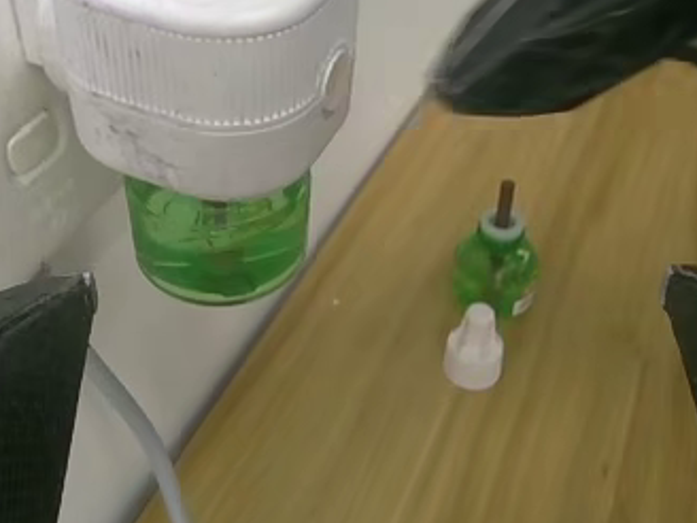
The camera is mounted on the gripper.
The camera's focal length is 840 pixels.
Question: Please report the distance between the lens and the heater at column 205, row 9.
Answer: 14.8 cm

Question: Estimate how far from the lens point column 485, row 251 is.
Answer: 40.7 cm

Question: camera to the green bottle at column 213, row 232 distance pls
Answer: 18.8 cm

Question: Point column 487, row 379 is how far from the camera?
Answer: 39.8 cm

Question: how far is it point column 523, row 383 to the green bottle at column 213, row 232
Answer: 24.9 cm

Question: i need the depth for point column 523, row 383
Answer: 40.1 cm

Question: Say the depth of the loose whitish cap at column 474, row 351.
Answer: 39.2 cm

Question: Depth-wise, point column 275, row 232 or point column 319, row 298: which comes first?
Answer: Point column 275, row 232

